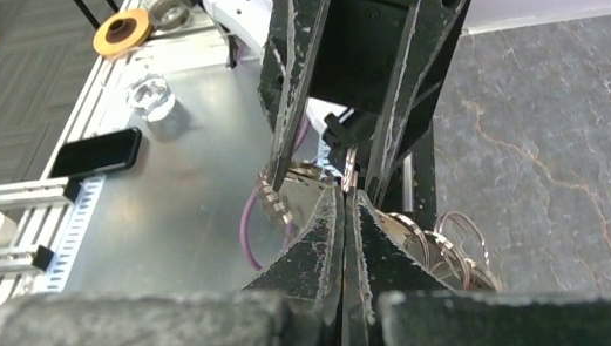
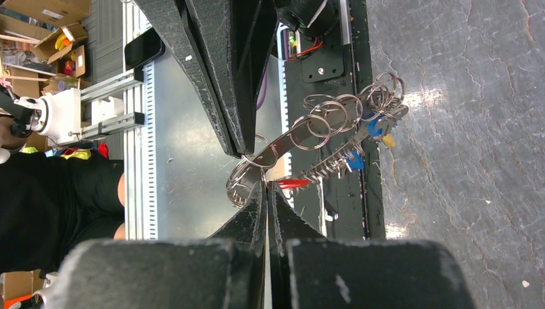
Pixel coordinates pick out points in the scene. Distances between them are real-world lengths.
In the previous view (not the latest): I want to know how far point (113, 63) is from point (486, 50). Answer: Around 667 mm.
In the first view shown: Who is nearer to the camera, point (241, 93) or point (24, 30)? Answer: Point (241, 93) is closest.
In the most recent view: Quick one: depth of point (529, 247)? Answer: It's 322 mm away.
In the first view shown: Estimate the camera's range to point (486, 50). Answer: Approximately 704 mm.
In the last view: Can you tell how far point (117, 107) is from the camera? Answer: 728 mm.
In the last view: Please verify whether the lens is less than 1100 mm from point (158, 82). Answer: Yes.
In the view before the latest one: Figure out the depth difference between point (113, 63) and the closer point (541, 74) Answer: Around 310 mm, I think.
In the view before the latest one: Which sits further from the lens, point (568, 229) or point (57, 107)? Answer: Looks like point (57, 107).
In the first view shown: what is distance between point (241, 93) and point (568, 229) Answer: Around 514 mm, point to point.
